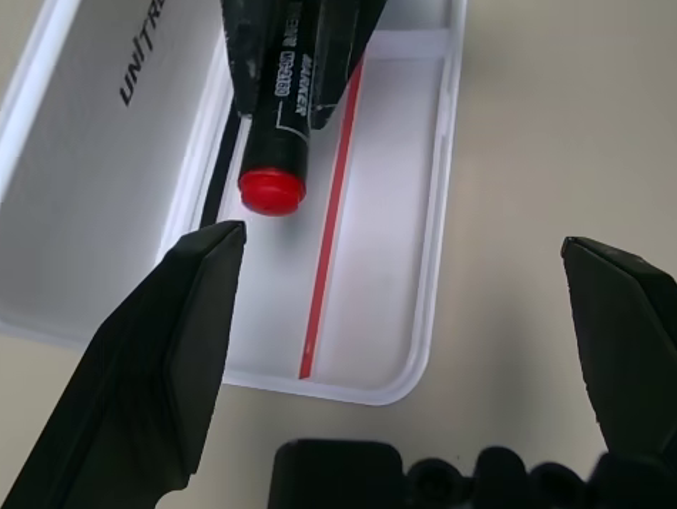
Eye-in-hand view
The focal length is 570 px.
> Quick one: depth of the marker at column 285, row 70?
0.160 meters
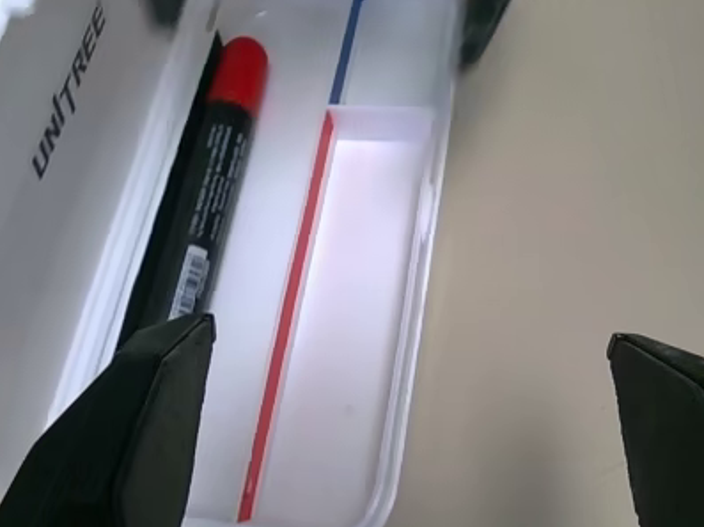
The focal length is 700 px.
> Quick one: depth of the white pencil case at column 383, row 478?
0.182 meters
